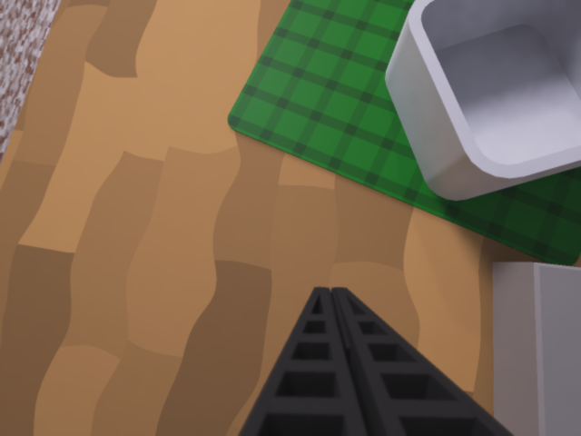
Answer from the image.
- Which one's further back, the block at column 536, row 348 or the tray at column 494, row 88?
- The more distant is the tray.
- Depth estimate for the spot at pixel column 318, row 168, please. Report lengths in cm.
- That's 17 centimetres.
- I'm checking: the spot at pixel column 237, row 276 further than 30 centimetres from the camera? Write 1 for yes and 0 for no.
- 0
